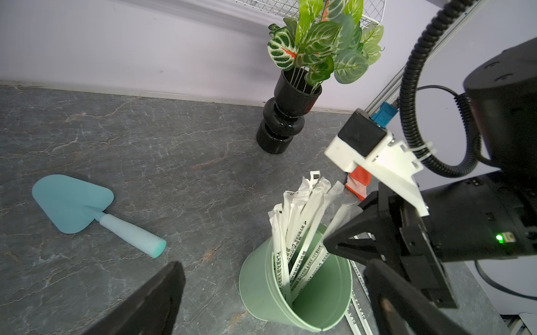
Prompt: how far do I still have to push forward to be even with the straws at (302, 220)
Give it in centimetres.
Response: Still 9.0 centimetres.

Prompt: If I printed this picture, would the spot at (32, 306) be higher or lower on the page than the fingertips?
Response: The spot at (32, 306) is lower in the picture.

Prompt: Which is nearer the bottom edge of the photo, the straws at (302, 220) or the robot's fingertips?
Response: The robot's fingertips are closer to the bottom edge than the straws at (302, 220).

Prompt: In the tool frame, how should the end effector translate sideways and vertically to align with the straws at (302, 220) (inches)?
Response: Go 1.3 inches right and 2.0 inches down.

